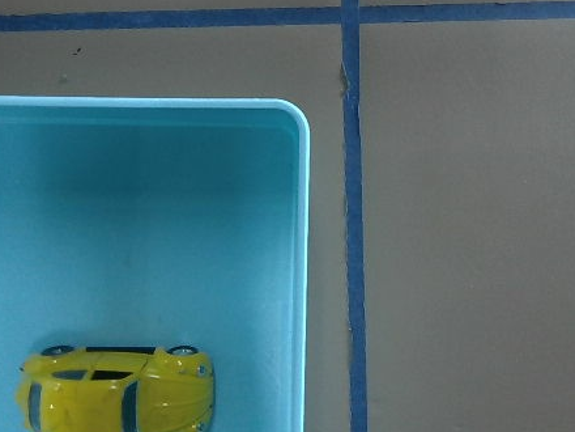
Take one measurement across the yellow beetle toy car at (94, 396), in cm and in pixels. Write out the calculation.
Real size ≈ 10.5 cm
Opposite edges: (16, 396), (213, 396)
Apparent size = 213 − 16 = 197 px
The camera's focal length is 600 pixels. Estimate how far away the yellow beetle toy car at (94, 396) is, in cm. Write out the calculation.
Depth = focal length × real size / apparent size = 600 × 10.5 / 197 = 32.0 cm
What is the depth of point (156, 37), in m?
0.355
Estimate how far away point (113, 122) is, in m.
0.353
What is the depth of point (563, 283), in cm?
35.7
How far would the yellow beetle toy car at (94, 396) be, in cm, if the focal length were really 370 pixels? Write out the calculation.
Depth = focal length × real size / apparent size = 370 × 10.5 / 197 = 19.7 cm
